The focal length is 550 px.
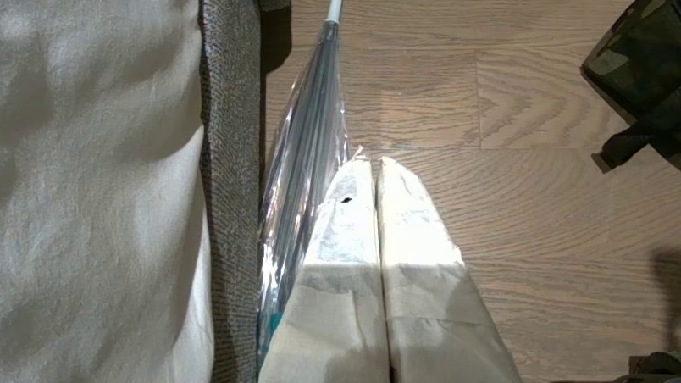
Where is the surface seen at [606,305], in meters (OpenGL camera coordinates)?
(0.307, -0.133, -0.645)

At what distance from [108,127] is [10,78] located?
0.195 ft

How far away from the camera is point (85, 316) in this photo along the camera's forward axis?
0.19 m

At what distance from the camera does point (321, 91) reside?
2.265 ft

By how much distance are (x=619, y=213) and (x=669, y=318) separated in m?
0.13

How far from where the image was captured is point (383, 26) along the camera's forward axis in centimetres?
72.5

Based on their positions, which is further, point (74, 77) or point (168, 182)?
point (168, 182)

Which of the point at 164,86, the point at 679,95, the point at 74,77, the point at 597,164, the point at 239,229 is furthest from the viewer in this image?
the point at 597,164

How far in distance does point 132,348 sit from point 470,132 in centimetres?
54.5

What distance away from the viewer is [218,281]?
0.36 m

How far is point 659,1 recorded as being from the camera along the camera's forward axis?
22.31 inches

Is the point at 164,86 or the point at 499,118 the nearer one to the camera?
the point at 164,86

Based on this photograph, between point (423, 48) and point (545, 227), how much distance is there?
27.0cm

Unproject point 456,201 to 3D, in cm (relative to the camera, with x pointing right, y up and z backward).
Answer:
(13.9, -1.3, -67.3)

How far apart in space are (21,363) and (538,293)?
593 millimetres

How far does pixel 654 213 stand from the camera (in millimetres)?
669

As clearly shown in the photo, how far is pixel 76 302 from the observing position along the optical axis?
18.3 centimetres

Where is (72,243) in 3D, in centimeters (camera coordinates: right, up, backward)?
(-9.2, -1.8, -18.5)

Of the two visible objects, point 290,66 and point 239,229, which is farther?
point 290,66

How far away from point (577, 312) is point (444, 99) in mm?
298

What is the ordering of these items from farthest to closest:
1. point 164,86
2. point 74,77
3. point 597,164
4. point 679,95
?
1. point 597,164
2. point 679,95
3. point 164,86
4. point 74,77

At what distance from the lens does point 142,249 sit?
0.768 ft

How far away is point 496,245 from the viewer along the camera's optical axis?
0.66 m
